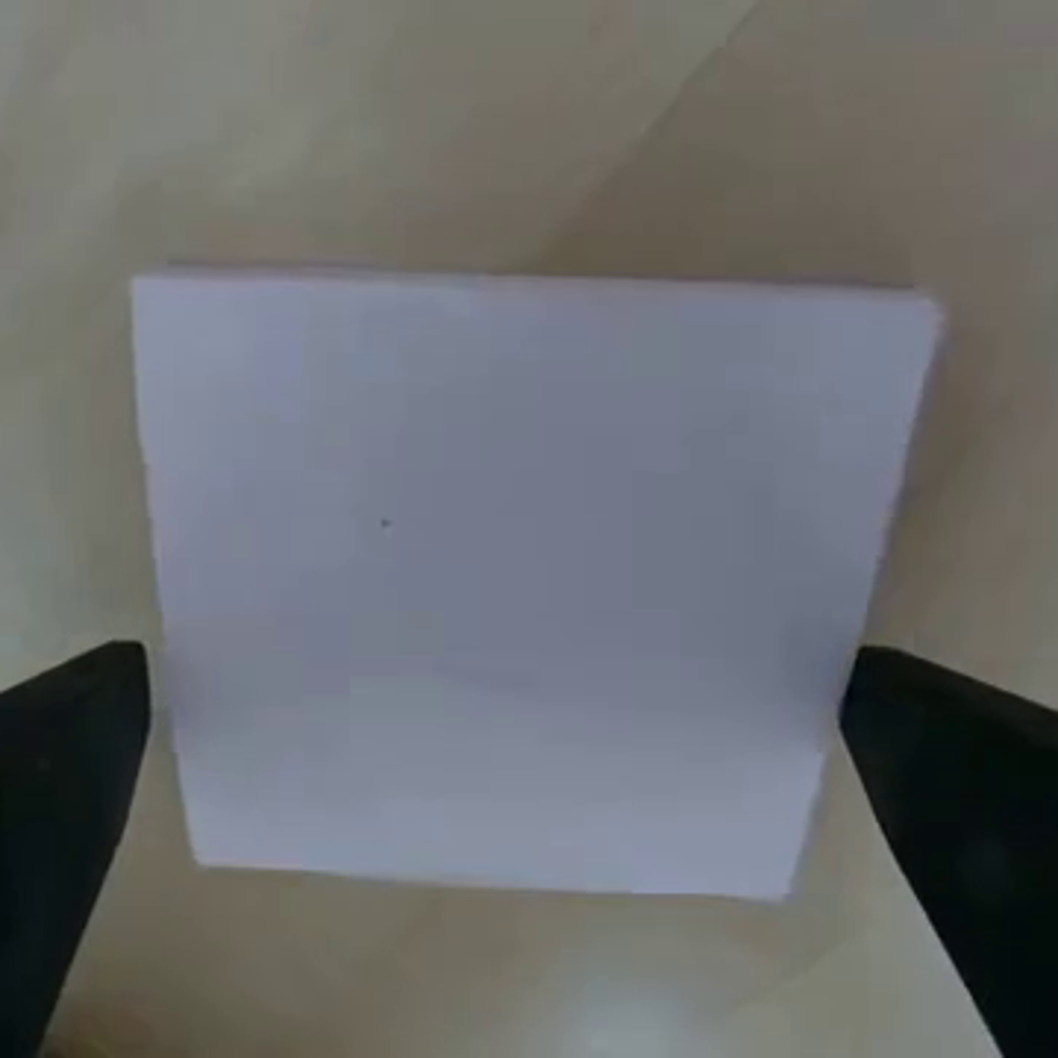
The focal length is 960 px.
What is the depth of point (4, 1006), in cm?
7.8
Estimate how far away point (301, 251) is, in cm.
9.7
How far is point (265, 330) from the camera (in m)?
0.091
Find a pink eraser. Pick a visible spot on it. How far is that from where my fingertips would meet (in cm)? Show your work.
Where the fingertips would meet: at (493, 706), depth ≈ 11.0 cm
Pink eraser: at (515, 574), depth ≈ 10.1 cm
Forward = object depth - fingertip depth = 10.1 - 11.0 = -0.9 cm
Right of the fingertips ≈ 0.2 cm
Down from the fingertips ≈ -1.5 cm
Total distance = √(forward² + right² + down²) = √((-0.9)² + 0.2² + (-1.5)²) = 1.8 cm
